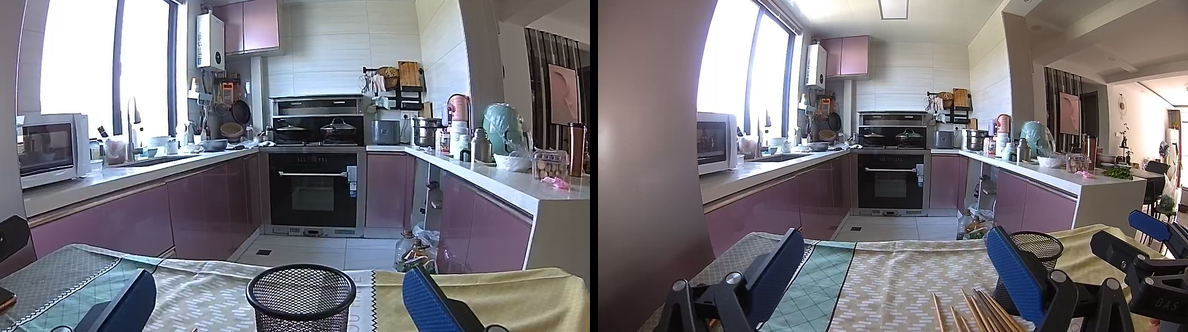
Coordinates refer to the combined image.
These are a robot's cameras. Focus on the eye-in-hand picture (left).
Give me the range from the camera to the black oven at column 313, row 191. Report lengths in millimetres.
2518 mm
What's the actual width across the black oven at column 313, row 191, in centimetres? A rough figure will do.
79 cm
